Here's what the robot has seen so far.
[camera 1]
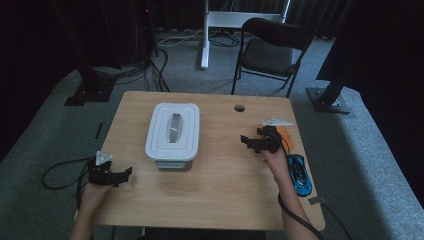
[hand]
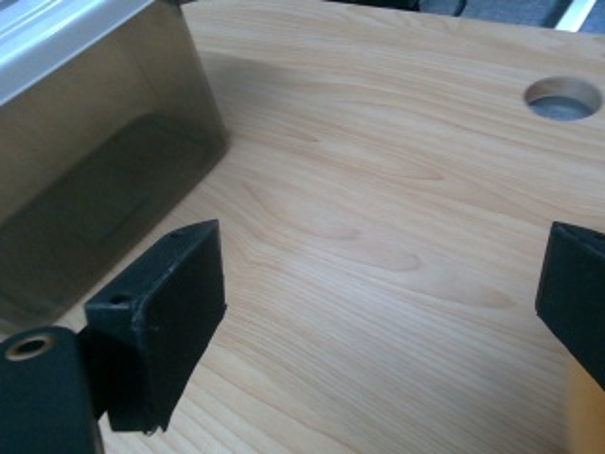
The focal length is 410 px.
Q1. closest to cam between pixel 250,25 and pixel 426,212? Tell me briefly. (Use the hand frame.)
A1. Pixel 426,212, I think.

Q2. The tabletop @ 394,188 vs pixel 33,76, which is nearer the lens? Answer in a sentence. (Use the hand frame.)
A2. It looks like pixel 33,76 is nearer.

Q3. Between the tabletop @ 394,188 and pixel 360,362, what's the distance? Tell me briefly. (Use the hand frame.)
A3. Somewhere around 11.3 centimeters.

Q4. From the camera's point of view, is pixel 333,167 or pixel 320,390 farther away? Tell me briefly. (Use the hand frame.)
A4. Probably pixel 333,167.

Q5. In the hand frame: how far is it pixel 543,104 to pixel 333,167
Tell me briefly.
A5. Close to 15.9 centimeters.

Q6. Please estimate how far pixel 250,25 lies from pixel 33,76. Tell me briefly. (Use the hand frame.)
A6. Roughly 29.7 centimeters.

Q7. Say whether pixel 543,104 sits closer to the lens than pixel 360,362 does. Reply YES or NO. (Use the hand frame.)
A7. NO

